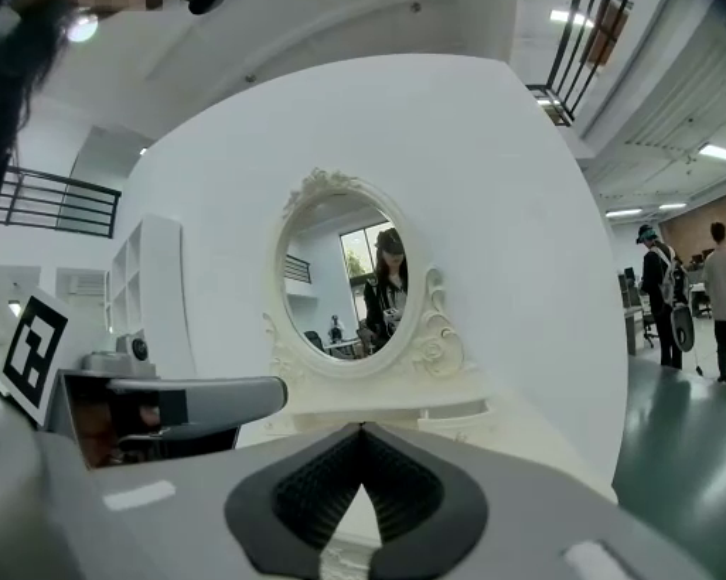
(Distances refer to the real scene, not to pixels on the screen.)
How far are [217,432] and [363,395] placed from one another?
22.26 inches

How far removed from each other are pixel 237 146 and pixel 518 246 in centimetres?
133.0

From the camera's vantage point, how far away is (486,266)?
21.58 inches

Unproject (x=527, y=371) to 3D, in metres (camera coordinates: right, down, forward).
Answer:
(0.462, 0.217, 0.483)

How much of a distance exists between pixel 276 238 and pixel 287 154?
378mm

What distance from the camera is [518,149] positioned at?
550 mm

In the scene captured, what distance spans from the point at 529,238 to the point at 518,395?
44.9 cm

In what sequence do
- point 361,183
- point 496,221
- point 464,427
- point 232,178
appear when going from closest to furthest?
point 464,427
point 496,221
point 361,183
point 232,178

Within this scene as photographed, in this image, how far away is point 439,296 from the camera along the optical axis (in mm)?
566

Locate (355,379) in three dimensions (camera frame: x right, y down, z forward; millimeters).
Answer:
(-22, 275, 618)

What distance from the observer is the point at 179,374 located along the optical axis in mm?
859

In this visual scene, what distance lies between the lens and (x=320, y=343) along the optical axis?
69.8cm

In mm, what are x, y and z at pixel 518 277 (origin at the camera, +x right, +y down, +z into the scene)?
(431, -42, 520)

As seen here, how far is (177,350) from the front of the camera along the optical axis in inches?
35.33

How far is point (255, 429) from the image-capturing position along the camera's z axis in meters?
0.59

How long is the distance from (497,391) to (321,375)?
0.54 metres

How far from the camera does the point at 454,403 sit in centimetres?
40.8

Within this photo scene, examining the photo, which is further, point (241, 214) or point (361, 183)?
point (241, 214)

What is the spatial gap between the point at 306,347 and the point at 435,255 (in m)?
0.50

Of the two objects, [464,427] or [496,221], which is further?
[496,221]

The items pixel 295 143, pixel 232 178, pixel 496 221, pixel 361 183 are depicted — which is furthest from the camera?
pixel 232 178

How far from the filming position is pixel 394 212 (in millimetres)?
617

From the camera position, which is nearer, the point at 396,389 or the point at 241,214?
the point at 396,389
